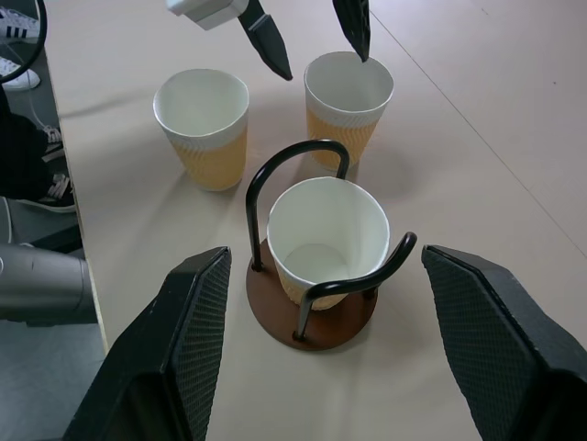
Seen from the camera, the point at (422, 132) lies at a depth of 38.2 centimeters.
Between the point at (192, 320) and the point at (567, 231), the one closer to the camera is the point at (192, 320).
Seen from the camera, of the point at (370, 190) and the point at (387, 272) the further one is the point at (370, 190).
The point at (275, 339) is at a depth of 27.7 centimeters.
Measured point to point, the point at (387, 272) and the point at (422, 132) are 25.3 centimeters apart.
